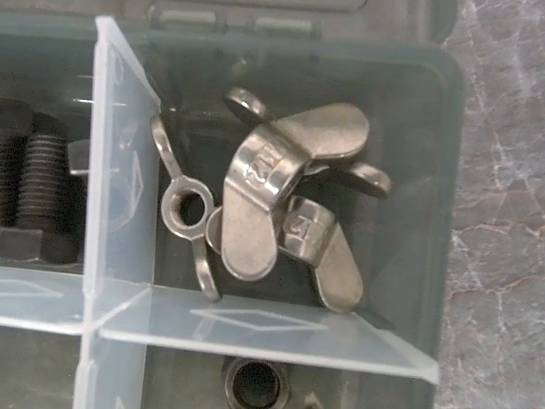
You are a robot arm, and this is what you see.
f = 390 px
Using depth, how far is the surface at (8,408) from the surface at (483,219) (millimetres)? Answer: About 177 millimetres apart.
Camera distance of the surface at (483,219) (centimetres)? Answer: I'd estimate 14.5 centimetres.
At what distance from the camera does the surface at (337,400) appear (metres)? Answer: Estimated at 0.134 metres.
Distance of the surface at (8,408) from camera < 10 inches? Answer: yes
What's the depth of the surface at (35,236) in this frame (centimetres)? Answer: Roughly 10.9 centimetres from the viewpoint.
